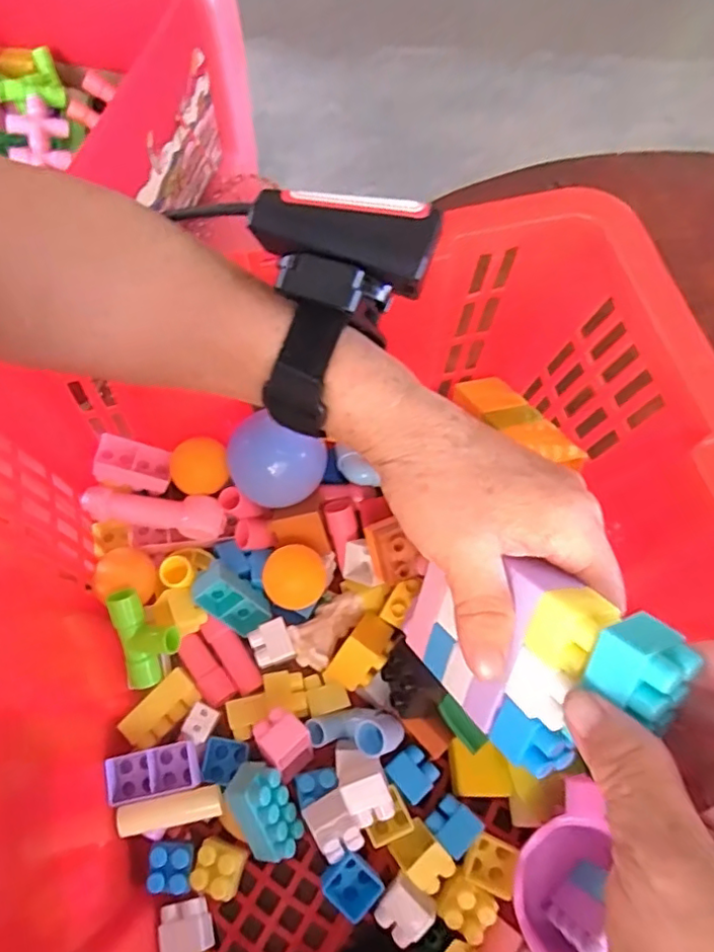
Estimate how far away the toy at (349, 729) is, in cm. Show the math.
Edge pixels: (305, 723), (404, 740)
Actual span ≈ 5.6 cm
Apparent span = √((404 - 305)² + (740 - 723)²) = 100 px
Focal length ≈ 600 px
Depth = focal length · actual span / apparent span = 600 · 5.6 / 100 = 33.6 cm
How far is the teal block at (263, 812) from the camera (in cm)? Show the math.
Edge pixels: (243, 763), (287, 859)
Actual span ≈ 5.6 cm
Apparent span = √((287 - 243)² + (859 - 763)²) = 106 px
Depth = focal length · actual span / apparent span = 600 · 5.6 / 106 = 31.7 cm
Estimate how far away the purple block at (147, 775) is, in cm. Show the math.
Edge pixels: (106, 785), (199, 761)
Actual span ≈ 5.4 cm
Apparent span = √((199 - 106)² + (785 - 761)²) = 96 px
Depth = focal length · actual span / apparent span = 600 · 5.4 / 96 = 33.8 cm
